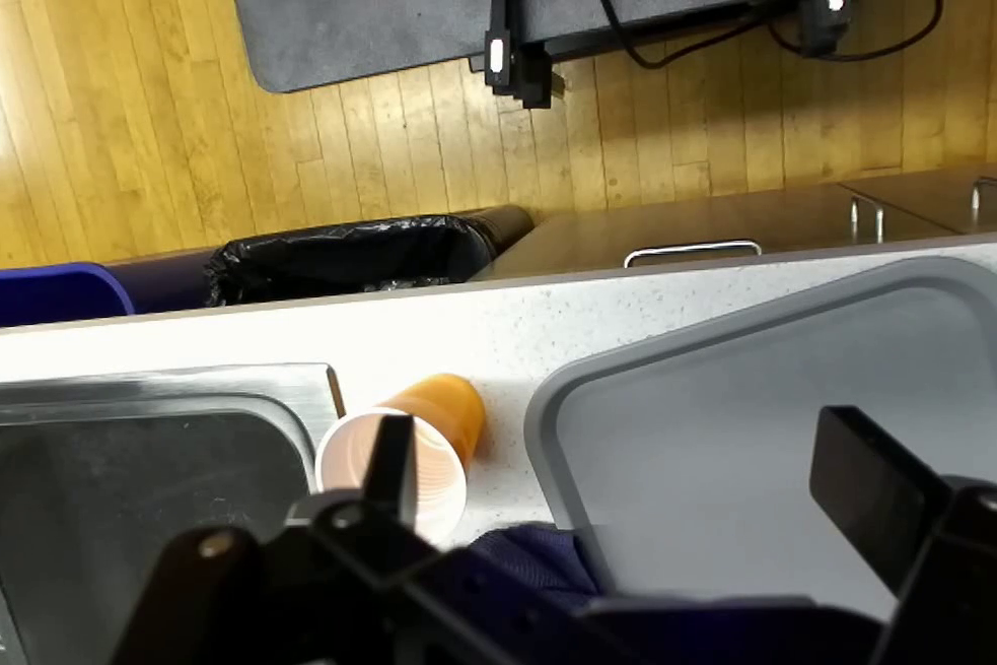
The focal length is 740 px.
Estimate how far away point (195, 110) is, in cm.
144.3
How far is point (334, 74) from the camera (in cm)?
68.7
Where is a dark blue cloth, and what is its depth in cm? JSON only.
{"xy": [535, 549], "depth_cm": 52.1}
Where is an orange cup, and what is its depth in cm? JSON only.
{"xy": [444, 404], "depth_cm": 47.4}
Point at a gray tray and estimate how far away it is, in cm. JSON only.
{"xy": [669, 424], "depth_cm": 49.9}
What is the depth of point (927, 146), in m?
1.16
